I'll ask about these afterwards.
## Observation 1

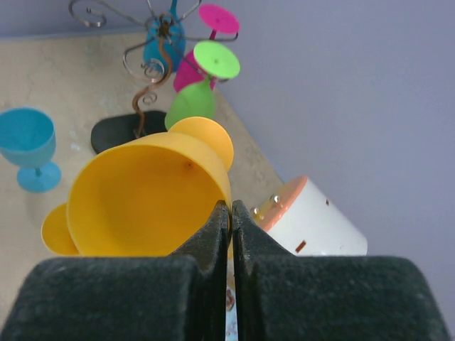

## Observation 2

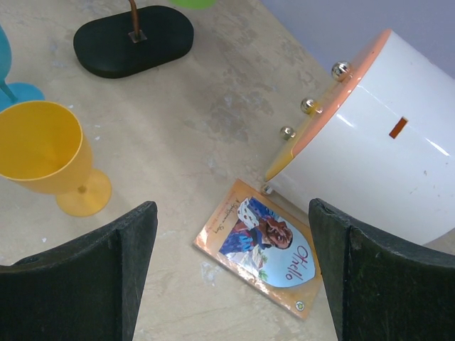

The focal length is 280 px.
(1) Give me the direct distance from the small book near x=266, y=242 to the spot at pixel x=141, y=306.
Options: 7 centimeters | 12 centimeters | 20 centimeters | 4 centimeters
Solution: 20 centimeters
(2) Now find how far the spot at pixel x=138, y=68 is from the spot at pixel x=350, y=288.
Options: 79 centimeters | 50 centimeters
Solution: 50 centimeters
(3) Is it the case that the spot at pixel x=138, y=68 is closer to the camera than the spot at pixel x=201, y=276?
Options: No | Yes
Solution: No
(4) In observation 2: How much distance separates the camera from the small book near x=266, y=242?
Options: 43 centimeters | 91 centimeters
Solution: 43 centimeters
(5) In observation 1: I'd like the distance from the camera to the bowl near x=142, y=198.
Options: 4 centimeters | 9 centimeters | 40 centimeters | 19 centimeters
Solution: 19 centimeters
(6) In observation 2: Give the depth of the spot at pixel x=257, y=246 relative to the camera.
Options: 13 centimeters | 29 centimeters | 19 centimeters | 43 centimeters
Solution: 43 centimeters
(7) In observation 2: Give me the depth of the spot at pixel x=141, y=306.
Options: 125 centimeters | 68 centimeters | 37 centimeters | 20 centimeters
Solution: 37 centimeters
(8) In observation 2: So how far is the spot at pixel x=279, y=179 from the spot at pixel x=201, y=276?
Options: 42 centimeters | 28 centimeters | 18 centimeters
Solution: 18 centimeters
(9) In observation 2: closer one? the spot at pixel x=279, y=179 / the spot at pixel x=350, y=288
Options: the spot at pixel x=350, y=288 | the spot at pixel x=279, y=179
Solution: the spot at pixel x=350, y=288
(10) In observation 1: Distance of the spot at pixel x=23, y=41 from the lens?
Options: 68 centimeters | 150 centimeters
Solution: 68 centimeters
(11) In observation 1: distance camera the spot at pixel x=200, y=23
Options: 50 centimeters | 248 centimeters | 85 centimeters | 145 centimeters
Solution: 85 centimeters
